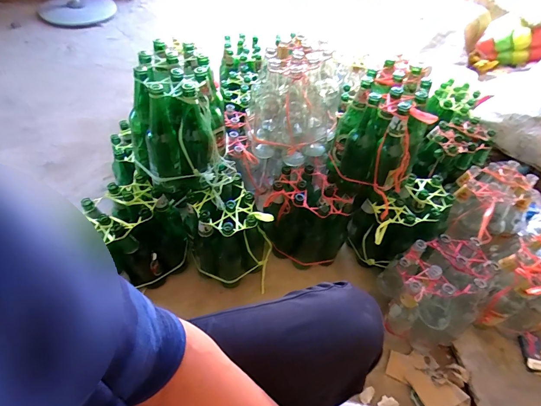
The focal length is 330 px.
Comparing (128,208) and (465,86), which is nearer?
(128,208)

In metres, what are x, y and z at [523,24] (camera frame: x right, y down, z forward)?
(1.166, -0.826, 1.504)

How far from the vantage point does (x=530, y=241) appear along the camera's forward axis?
2.612ft

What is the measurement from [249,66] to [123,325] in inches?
44.68

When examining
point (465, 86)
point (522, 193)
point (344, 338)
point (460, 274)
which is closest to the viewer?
point (344, 338)

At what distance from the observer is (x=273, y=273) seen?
996 mm

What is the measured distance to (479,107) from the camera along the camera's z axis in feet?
4.20

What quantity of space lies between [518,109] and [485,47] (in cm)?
64.2

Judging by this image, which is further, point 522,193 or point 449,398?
point 522,193

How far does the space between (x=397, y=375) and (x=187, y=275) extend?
0.62 m

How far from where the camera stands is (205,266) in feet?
2.99

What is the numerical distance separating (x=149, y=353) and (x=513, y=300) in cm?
88.1

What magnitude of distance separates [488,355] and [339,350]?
739mm

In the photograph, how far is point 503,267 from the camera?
2.608 feet

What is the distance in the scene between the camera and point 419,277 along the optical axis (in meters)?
0.75

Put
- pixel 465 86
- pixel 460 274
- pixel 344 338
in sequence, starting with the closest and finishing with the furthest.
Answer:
1. pixel 344 338
2. pixel 460 274
3. pixel 465 86

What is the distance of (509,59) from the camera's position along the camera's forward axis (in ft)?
5.14

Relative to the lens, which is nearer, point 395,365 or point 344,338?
point 344,338

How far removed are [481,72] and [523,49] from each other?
0.19 m

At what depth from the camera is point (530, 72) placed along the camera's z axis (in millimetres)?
1262

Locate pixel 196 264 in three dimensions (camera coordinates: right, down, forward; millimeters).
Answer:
(-209, 175, 922)

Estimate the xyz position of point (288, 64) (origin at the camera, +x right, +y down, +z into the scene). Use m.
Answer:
(0.044, -0.328, 0.774)

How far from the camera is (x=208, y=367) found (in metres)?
0.32
